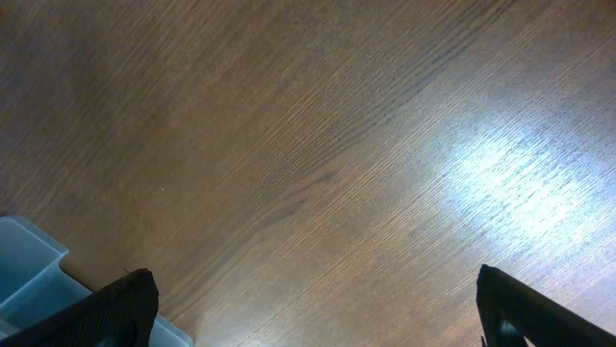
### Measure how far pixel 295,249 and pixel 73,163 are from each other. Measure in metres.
Around 0.229 m

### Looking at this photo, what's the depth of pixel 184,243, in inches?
Around 12.4 in

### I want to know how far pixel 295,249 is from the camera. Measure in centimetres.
Around 31.8 cm

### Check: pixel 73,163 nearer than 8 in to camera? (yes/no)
No

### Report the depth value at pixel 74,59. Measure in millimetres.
Around 270 mm

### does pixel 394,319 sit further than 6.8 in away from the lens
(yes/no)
Yes

